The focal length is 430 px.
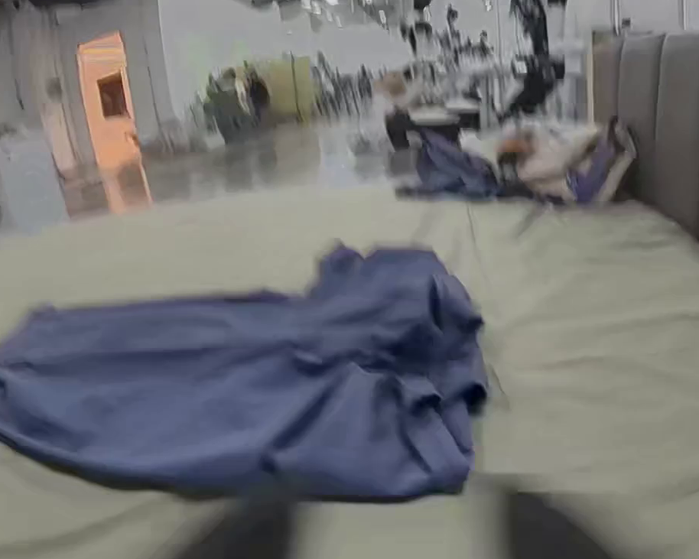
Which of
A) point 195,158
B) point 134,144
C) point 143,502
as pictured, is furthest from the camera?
point 134,144

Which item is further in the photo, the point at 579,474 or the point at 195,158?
the point at 195,158

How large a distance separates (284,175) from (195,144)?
11.932ft

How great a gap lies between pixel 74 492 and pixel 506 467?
334mm

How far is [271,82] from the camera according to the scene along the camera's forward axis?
277.31 inches

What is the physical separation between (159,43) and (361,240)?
734.3 centimetres

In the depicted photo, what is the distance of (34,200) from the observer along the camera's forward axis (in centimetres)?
261.1

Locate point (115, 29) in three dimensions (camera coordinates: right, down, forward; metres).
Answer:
(-4.093, -4.279, 6.074)

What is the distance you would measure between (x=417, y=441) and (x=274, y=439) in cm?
9.9

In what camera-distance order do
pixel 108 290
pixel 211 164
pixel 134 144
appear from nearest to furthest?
pixel 108 290, pixel 211 164, pixel 134 144

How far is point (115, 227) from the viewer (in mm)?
1014

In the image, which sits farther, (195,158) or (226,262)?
(195,158)

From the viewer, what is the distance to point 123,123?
6692mm

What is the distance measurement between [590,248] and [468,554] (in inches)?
19.43

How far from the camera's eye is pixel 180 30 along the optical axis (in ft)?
20.523

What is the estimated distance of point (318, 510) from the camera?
0.848 feet

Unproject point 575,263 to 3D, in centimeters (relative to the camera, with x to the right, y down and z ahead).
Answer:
(29.9, -2.4, 52.7)

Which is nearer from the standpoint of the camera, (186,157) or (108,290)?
(108,290)

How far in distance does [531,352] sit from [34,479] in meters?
0.465

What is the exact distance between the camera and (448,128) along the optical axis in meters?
3.837

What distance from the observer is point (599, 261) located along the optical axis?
1.709 ft

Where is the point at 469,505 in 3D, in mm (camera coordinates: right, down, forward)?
(74, 144, 246)

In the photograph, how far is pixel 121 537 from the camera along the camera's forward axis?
0.799 feet
